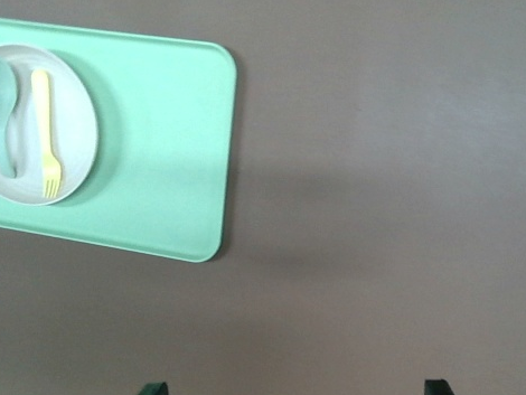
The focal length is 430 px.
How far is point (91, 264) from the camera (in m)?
0.584
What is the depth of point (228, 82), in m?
0.509
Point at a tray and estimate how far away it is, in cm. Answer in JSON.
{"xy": [150, 197], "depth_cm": 55.0}
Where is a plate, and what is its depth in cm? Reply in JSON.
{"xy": [71, 104], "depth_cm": 53.8}
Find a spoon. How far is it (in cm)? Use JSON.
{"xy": [1, 76], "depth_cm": 52.8}
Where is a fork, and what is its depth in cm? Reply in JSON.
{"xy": [40, 80], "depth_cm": 53.3}
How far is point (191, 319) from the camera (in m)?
0.574
